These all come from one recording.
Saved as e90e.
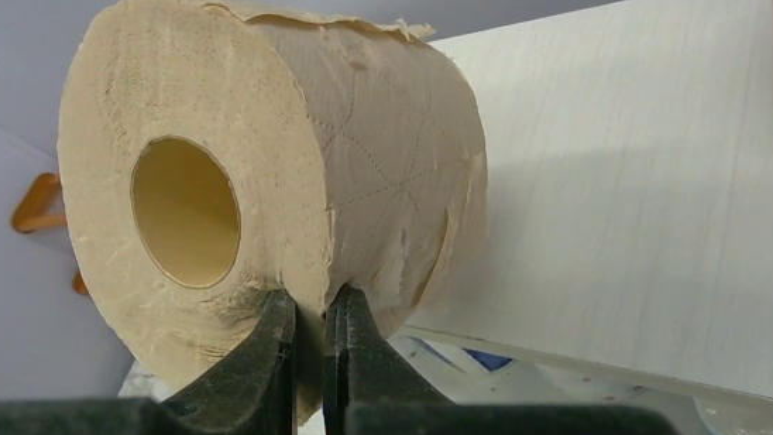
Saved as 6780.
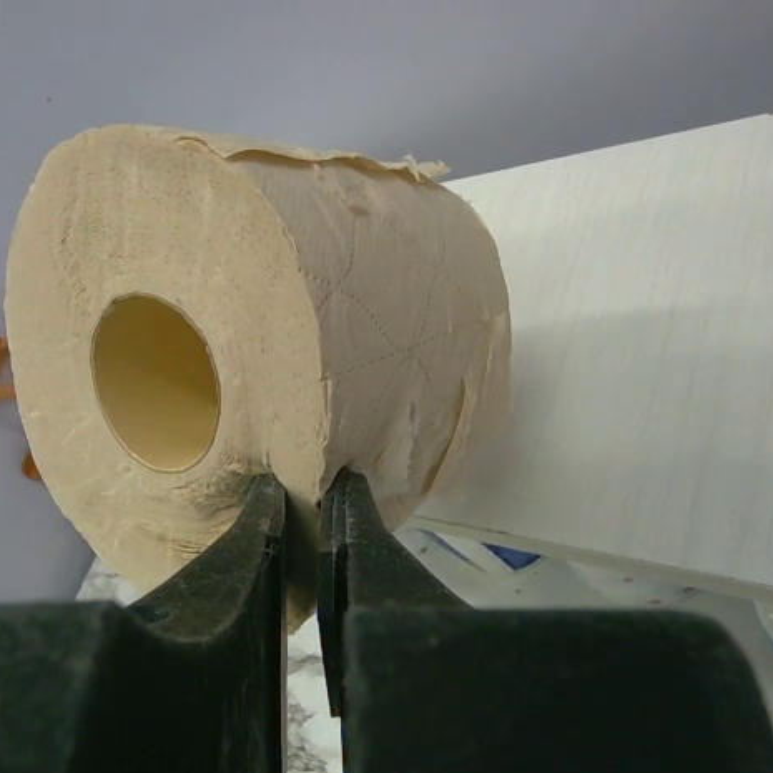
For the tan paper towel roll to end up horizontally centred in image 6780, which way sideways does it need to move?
right
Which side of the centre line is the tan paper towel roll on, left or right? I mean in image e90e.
left
